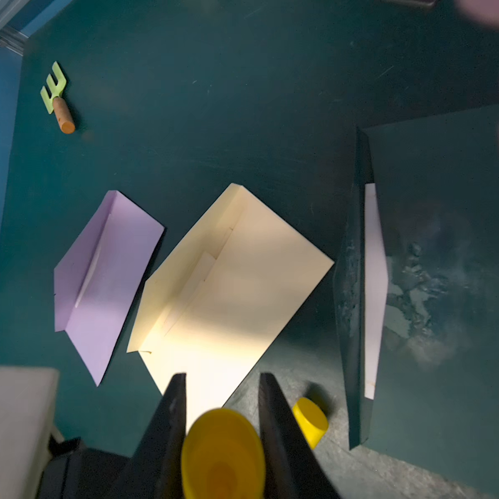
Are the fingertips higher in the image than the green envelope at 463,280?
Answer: no
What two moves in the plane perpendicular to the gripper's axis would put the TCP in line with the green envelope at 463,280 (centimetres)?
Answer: right by 15.8 centimetres, then down by 2.0 centimetres
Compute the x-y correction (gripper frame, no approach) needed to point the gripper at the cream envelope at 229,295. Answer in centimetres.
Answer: right by 0.9 centimetres, then down by 8.6 centimetres
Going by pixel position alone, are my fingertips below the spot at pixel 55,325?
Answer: yes
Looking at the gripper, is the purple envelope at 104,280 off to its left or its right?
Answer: left
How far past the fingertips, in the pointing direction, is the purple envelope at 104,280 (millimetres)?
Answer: 258 millimetres
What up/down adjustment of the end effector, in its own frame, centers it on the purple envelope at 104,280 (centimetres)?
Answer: down by 14.1 centimetres
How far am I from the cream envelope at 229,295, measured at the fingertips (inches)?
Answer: 7.2 inches
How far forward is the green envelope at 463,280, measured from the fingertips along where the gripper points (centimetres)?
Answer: 9.0 centimetres
